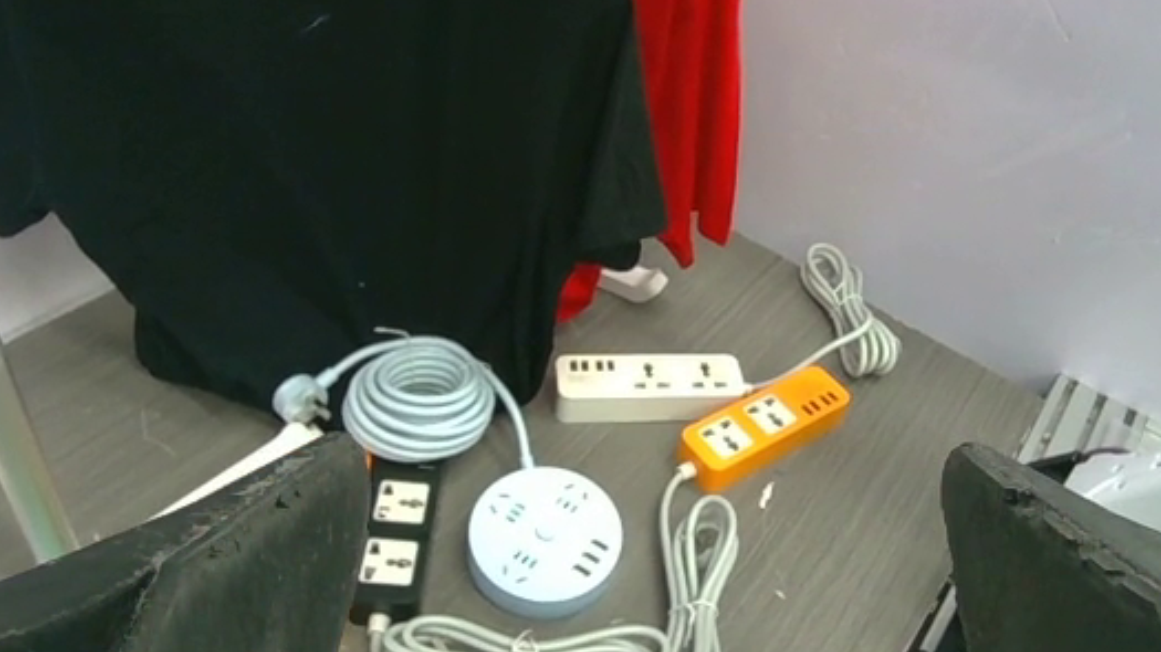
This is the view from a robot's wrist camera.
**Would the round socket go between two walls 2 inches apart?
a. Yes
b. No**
b

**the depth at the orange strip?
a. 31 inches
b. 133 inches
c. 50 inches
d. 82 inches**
a

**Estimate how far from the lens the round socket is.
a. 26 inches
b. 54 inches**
a

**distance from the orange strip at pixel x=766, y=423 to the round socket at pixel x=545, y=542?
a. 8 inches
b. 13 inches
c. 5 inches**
a

